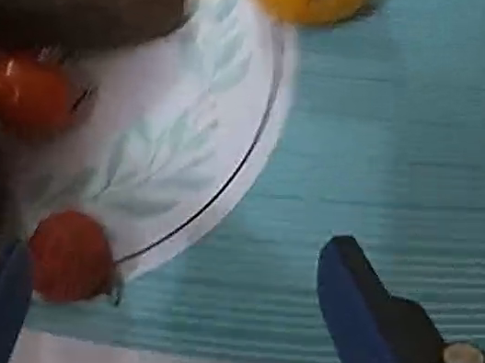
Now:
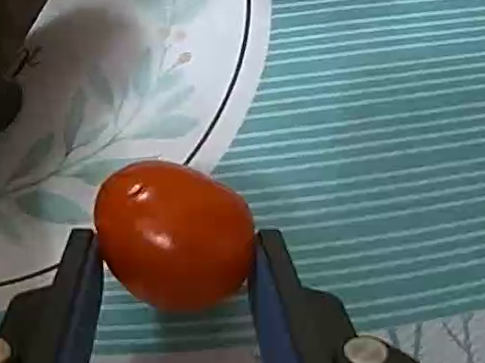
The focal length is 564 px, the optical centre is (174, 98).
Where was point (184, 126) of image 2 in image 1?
[202, 181]
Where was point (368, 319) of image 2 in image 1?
[310, 361]
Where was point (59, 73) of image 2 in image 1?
[110, 115]
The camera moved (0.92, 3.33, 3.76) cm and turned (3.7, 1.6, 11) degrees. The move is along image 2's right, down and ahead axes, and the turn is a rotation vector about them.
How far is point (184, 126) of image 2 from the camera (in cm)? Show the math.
Match in image 1: (202, 181)
Lens distortion: small
With the camera's turn undone = (202, 181) rotated by (-3.7, -1.6, -11) degrees = (206, 213)
Parallax in y = 213 - 126 = 87 px
Pixels from centre = 213 - 98 = 115 px
Depth = (focal length · move down - pixels from centre · move ahead) / parallax = (564 · 3.33 - 115 · 3.76) / 87 = (1878.12 - 432.4) / 87 = 1445.72 / 87 = 16.6 cm
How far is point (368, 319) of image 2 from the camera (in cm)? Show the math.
Match in image 1: (310, 361)
Lens distortion: too large to triangulate
Depth ≈ 12.7 cm
